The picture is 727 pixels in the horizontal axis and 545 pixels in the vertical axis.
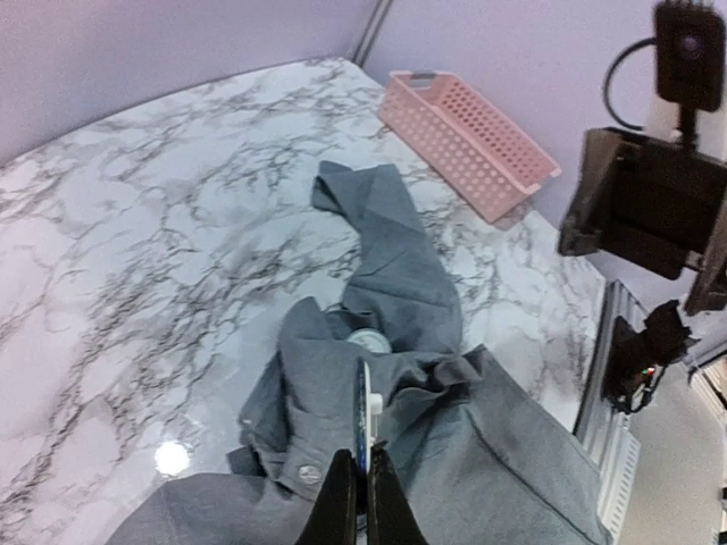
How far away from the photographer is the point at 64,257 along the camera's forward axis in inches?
11.58

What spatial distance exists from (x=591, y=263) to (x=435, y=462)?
544 millimetres

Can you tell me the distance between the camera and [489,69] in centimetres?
65.0

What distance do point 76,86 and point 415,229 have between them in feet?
1.476

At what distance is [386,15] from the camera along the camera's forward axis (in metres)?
0.701

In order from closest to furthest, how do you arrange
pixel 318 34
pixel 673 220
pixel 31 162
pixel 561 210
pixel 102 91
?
pixel 673 220
pixel 31 162
pixel 102 91
pixel 318 34
pixel 561 210

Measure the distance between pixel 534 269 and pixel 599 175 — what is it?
1.433ft

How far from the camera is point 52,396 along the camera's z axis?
0.750ft

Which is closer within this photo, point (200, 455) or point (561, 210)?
point (200, 455)

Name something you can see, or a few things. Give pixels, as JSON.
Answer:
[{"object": "pink perforated plastic basket", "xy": [466, 137]}]

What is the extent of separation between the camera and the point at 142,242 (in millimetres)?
338

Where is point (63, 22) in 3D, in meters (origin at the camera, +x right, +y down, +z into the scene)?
(-0.314, -0.258, 0.267)

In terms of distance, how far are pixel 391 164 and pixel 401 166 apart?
5.7cm

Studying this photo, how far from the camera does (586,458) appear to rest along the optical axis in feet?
1.291

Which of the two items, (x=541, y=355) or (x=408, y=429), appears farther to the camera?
(x=541, y=355)

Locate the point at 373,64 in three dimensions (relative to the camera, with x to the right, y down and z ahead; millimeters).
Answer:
(27, -453, 787)

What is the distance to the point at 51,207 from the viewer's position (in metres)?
0.313

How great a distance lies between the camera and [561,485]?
345 millimetres
